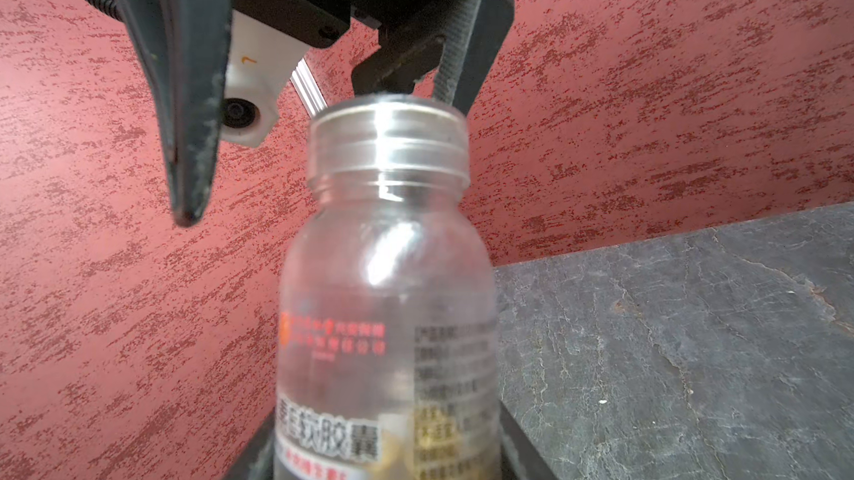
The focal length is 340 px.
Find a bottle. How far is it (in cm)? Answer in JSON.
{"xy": [388, 434], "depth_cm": 5.7}
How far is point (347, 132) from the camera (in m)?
0.070
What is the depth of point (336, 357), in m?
0.061
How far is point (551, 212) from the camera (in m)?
0.604
